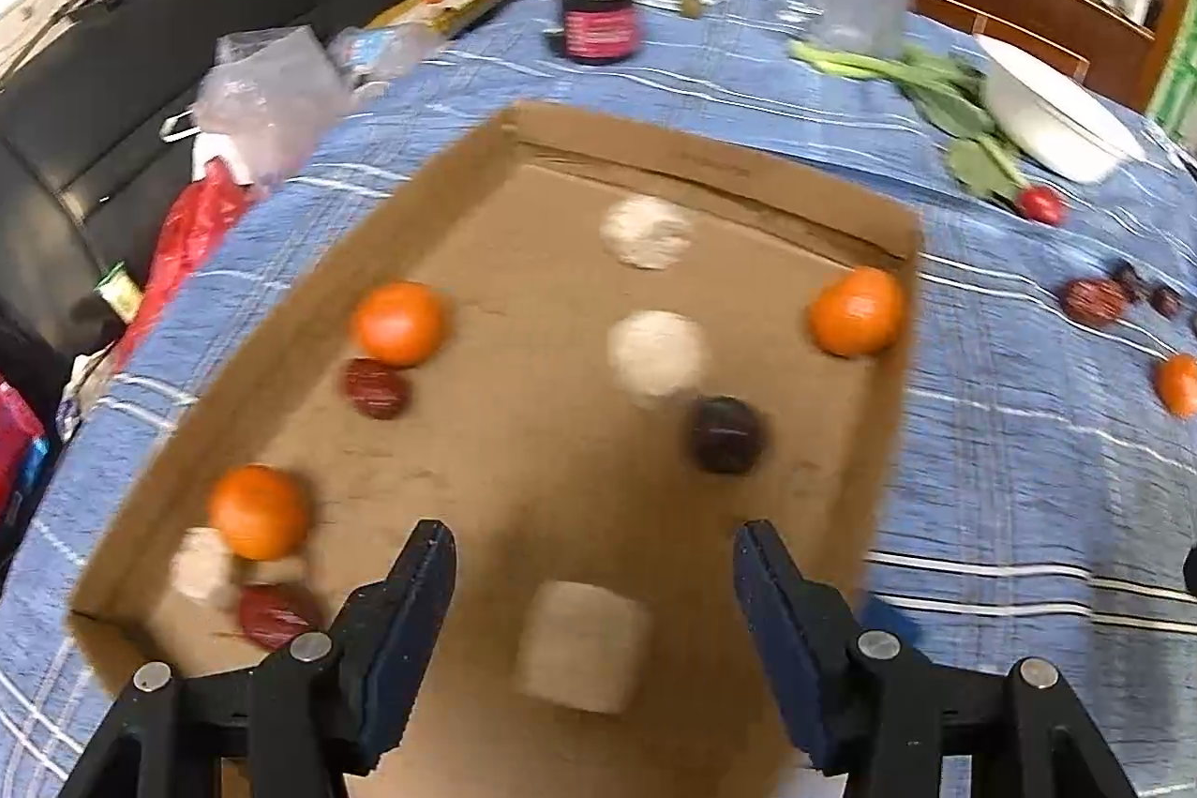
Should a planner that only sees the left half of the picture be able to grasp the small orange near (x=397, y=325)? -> yes
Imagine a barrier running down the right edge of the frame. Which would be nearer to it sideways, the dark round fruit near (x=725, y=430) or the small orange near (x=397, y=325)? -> the dark round fruit
